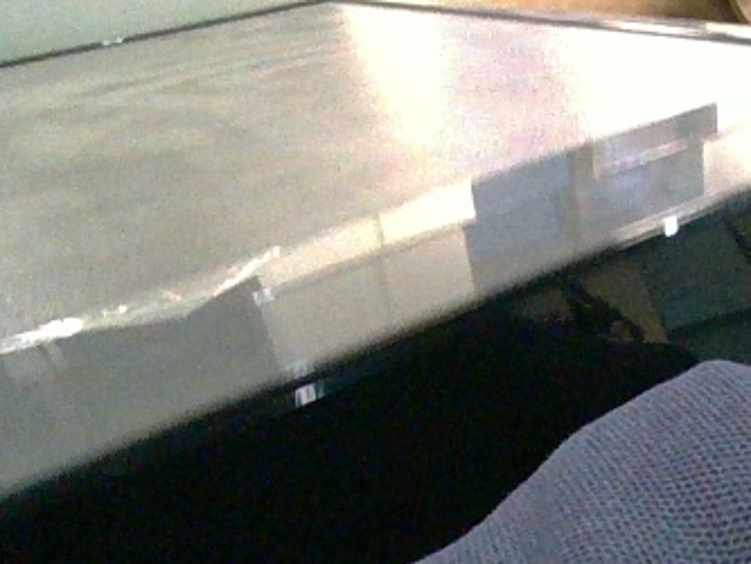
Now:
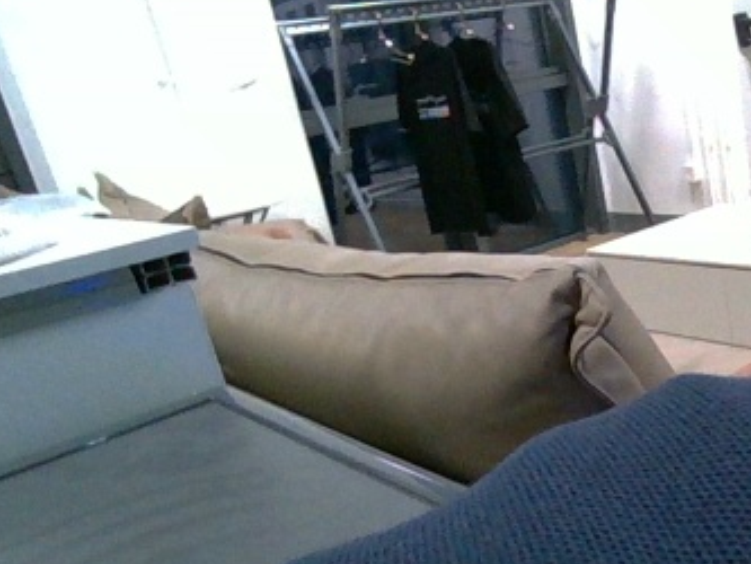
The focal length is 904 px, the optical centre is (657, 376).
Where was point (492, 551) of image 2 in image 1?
on the gripper
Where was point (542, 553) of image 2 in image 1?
on the gripper
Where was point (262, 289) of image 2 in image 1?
out of view
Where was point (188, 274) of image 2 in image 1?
out of view
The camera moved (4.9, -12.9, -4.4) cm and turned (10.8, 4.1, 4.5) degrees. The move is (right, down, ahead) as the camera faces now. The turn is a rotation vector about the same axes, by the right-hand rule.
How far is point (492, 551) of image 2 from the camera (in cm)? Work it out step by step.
Same point in image 1: it moves with the camera, so can't triangulate
Estimated depth: about 7.3 cm
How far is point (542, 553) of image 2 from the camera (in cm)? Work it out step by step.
Same point in image 1: it moves with the camera, so can't triangulate
Estimated depth: about 7.2 cm
